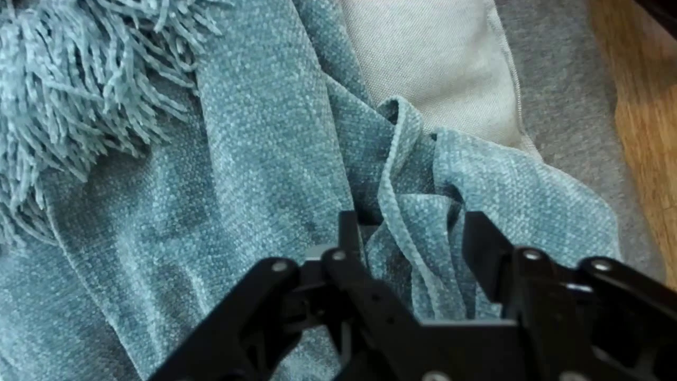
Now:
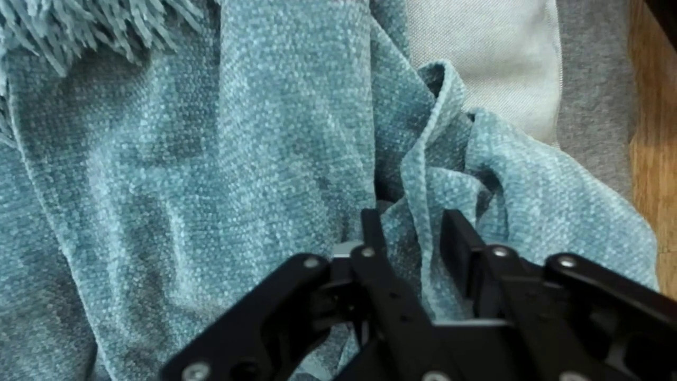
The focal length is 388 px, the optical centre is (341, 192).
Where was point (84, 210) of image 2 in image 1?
[120, 284]
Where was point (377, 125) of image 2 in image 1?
[350, 164]
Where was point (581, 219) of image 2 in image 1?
[539, 213]
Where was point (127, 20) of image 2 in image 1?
[127, 127]
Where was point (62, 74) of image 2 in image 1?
[84, 180]
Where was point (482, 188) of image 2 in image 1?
[451, 202]
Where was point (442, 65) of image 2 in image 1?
[396, 101]
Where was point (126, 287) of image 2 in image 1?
[165, 343]
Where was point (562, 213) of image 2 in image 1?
[521, 211]
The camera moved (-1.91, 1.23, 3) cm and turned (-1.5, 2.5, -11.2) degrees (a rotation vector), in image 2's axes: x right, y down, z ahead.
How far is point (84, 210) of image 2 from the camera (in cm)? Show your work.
In image 1: (120, 284)
Lens distortion: small
Corrected for the turn = (120, 284) rotated by (1.5, -2.5, 11.2) degrees = (85, 229)
Parallax in y = 229 - 210 = 19 px
Pixels from centre = 229 - 192 = 37 px
Depth = (focal length * move down - pixels from centre * move ahead) / parallax = (388 * 1.23 - 37 * 3) / 19 = (477.24 - 111) / 19 = 366.24 / 19 = 19.3 cm
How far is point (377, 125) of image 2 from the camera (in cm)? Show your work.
In image 1: (350, 164)
Lens distortion: small
Corrected for the turn = (350, 164) rotated by (1.5, -2.5, 11.2) degrees = (339, 154)
Parallax in x = 339 - 377 = -38 px
Pixels from centre = 339 - 341 = -2 px
Depth = (focal length * move right - pixels from centre * move ahead) / parallax = (388 * (-1.91) - (-2) * 3) / (-38) = (-741.08 - (-6)) / (-38) = -735.08 / (-38) = 19.3 cm
